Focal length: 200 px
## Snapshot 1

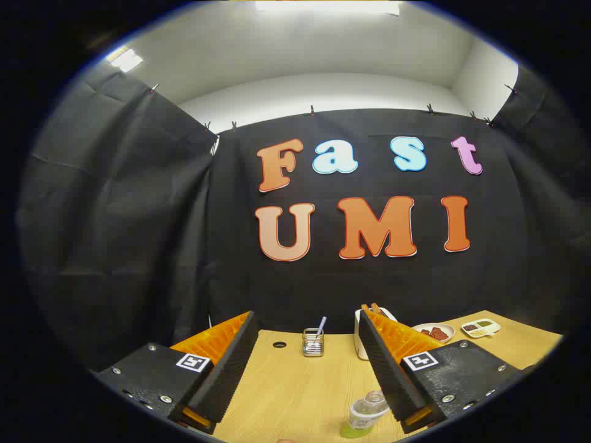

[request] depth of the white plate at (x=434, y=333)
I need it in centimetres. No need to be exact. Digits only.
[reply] 53
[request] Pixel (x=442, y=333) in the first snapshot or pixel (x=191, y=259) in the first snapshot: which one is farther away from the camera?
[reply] pixel (x=191, y=259) in the first snapshot
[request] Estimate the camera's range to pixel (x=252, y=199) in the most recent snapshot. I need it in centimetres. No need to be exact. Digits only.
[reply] 107
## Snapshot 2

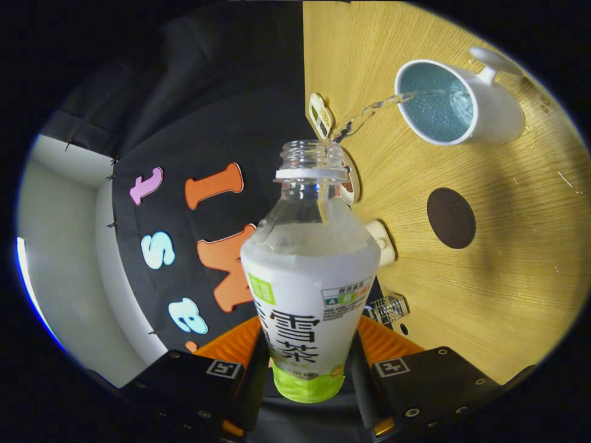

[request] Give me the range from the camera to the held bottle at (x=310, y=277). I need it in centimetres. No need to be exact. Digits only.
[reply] 7
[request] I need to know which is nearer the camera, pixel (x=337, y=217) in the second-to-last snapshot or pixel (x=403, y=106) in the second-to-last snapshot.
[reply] pixel (x=337, y=217) in the second-to-last snapshot
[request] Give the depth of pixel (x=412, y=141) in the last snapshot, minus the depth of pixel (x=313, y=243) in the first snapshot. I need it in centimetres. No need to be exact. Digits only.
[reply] -67
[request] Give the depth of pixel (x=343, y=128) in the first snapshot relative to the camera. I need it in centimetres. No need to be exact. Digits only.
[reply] 106
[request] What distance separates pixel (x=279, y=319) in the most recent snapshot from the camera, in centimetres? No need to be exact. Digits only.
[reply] 8
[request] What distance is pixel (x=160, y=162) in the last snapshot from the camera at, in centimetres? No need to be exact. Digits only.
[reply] 96
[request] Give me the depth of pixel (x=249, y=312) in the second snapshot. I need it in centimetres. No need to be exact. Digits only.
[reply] 79
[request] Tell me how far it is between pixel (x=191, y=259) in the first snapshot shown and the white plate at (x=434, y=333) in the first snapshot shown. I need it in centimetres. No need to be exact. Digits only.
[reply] 120
